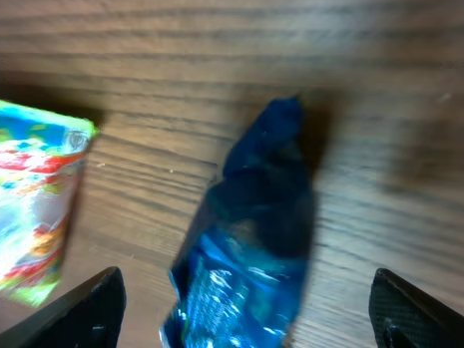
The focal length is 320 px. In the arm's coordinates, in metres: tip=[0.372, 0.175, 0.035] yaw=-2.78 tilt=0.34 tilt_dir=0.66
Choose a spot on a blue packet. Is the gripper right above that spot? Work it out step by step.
Blue packet: at (266, 176)
Going straight down, the gripper lands at: (248, 277)
Gap right in the image ≈ -0.002 m
Gap up in the image ≈ 0.023 m
Image right, in the arm's axes = (cos(yaw), sin(yaw)) = (cos(-2.78), sin(-2.78)) = (-0.935, -0.354)
Image up, in the arm's axes = (-sin(yaw), cos(yaw)) = (0.354, -0.935)
Move = gap right × image right + gap up × image up = -0.002 × (-0.935, -0.354) + 0.023 × (0.354, -0.935) = (0.010, -0.021) m
Target = tip + move = (0.372, 0.175) + (0.010, -0.021) = (0.382, 0.154) m
Distance to move = √(0.010² + (-0.021)²) = 0.023 m
Lined up (within 0.02 m)? 0.023 ≥ 0.02, so no
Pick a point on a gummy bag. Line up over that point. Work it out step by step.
Gummy bag: at (7, 148)
Going straight down, the gripper lands at: (248, 277)
Gap right in the image ≈ -0.108 m
Gap up in the image ≈ 0.019 m
Image right, in the arm's axes = (cos(yaw), sin(yaw)) = (cos(-2.78), sin(-2.78)) = (-0.935, -0.354)
Image up, in the arm's axes = (-sin(yaw), cos(yaw)) = (0.354, -0.935)
Move = gap right × image right + gap up × image up = -0.108 × (-0.935, -0.354) + 0.019 × (0.354, -0.935) = (0.108, 0.020) m
Target = tip + move = (0.372, 0.175) + (0.108, 0.020) = (0.480, 0.195) m
Distance to move = √(0.108² + 0.020²) = 0.110 m
Already lined up (within 0.02 m)? 0.110 ≥ 0.02, so no
